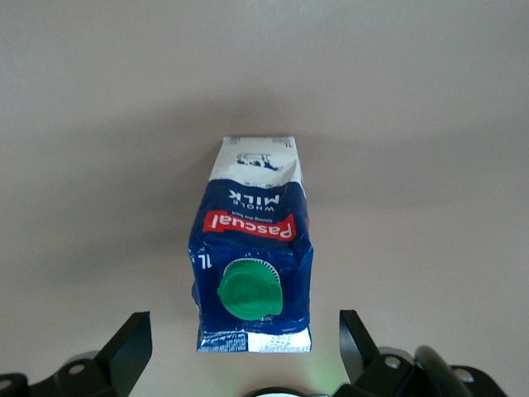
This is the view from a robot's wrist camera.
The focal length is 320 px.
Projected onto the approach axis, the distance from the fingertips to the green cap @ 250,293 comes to 6 mm.
